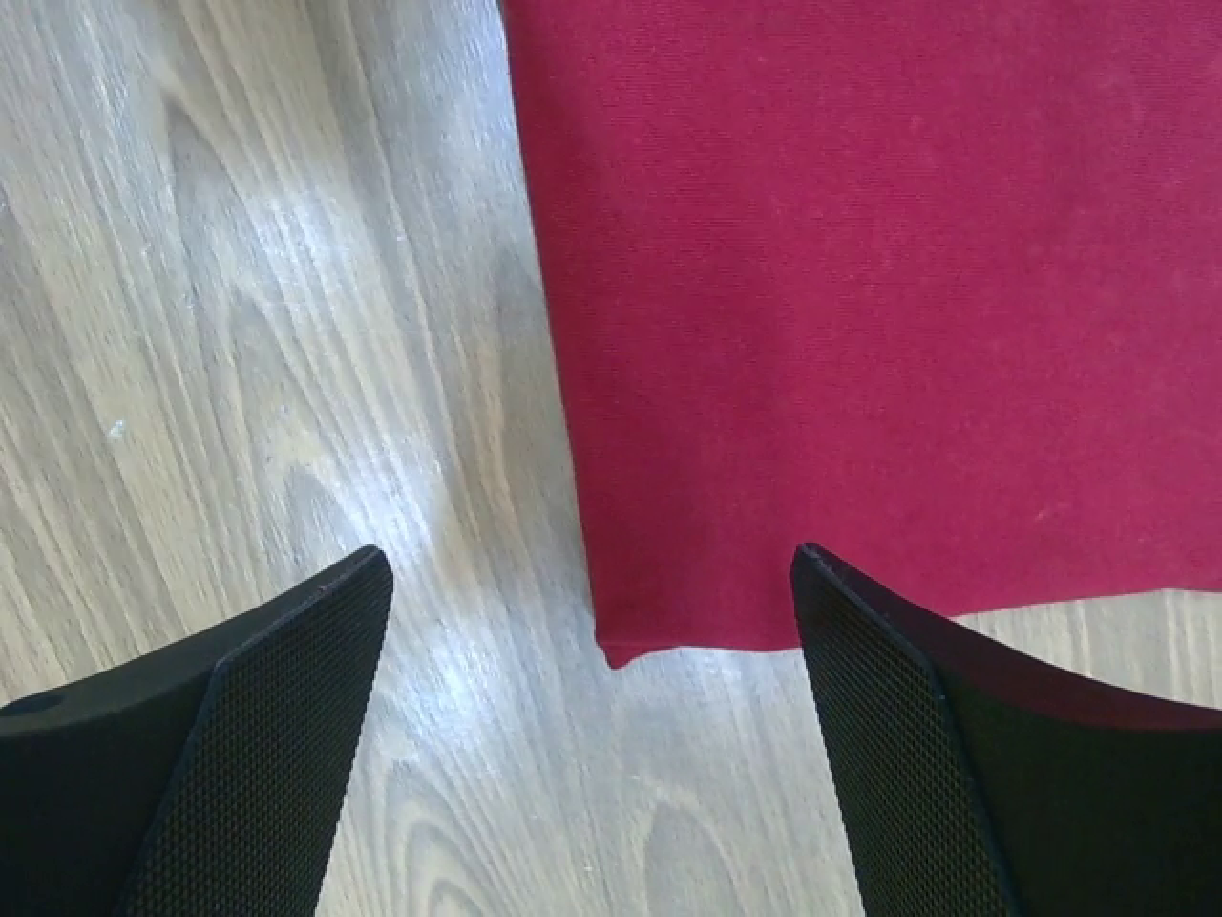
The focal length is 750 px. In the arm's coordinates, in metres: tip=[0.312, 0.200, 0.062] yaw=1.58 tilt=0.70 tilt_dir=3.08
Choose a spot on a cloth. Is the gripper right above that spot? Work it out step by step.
Cloth: at (881, 258)
Spot straight below the gripper: (581, 510)
Error right in the picture ≈ 0.072 m
Error up in the picture ≈ 0.061 m
Picture right, in the arm's axes = (cos(yaw), sin(yaw)) = (cos(1.58), sin(1.58)) = (-0.009, 1.000)
Picture up, in the arm's axes = (-sin(yaw), cos(yaw)) = (-1.000, -0.009)
Move = error right * picture right + error up * picture up = 0.072 * (-0.009, 1.000) + 0.061 * (-1.000, -0.009) = (-0.062, 0.071) m
Goal = tip + move = (0.312, 0.200) + (-0.062, 0.071) = (0.250, 0.271) m
Length of the move = sqrt((-0.062)^2 + 0.071^2) = 0.094 m
Lined up (within 0.02 m)? 0.094 >= 0.02, so no
